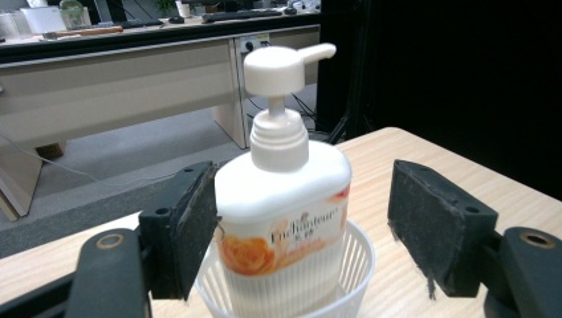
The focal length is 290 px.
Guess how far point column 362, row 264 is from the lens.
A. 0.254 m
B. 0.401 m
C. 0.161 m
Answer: A.
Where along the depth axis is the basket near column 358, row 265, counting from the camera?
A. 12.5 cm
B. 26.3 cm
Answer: B.
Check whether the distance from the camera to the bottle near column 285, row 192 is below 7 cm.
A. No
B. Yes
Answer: A.
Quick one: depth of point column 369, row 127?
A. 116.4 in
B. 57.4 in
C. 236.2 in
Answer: B.
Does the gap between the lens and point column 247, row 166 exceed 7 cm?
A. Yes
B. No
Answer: A.
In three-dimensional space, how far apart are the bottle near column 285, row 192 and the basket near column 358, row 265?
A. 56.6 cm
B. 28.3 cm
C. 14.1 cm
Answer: C.
